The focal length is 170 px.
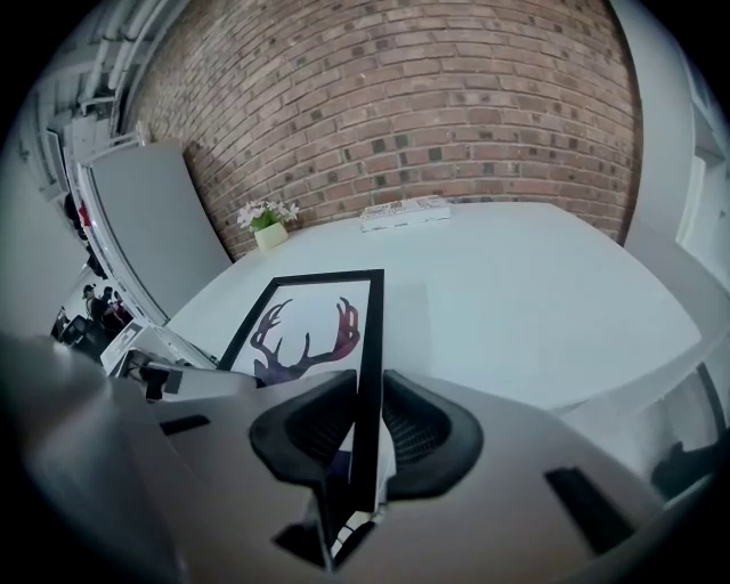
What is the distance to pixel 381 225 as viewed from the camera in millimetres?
451

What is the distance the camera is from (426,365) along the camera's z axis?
0.464 ft

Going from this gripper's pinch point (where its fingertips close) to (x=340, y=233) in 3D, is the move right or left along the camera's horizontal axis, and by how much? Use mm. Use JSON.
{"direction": "left", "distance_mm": 89}

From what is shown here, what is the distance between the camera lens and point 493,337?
0.471 feet

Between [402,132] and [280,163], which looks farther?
[280,163]

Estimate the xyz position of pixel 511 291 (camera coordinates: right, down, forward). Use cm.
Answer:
(17.6, 0.6, 18.1)

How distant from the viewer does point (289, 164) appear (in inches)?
22.03

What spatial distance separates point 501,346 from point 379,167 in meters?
0.614

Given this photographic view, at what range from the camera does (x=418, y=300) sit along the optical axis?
208 mm

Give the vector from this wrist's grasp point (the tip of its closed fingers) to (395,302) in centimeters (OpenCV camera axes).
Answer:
(3.7, -3.3, 10.8)

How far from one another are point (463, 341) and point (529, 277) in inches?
6.00

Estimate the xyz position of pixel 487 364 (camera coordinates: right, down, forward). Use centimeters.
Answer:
(10.2, 6.8, 12.6)

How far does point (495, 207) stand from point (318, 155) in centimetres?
63.2

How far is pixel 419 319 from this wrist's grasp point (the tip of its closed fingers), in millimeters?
100

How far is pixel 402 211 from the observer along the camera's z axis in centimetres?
42.9

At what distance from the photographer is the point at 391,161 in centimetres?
50.0

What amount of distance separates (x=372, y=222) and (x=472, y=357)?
1.328 feet

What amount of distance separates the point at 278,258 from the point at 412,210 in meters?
0.401

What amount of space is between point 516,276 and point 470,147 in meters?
0.492

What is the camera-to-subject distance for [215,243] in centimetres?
76.5

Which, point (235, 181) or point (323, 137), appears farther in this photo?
point (235, 181)

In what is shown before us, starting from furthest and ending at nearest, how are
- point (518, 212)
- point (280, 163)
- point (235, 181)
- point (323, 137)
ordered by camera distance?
point (235, 181), point (280, 163), point (323, 137), point (518, 212)

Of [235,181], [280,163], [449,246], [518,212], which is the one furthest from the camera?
[235,181]

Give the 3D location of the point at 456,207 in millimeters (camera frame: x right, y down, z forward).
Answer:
(280, -262, 498)

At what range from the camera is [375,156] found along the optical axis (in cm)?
50.0

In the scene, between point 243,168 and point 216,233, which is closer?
point 243,168
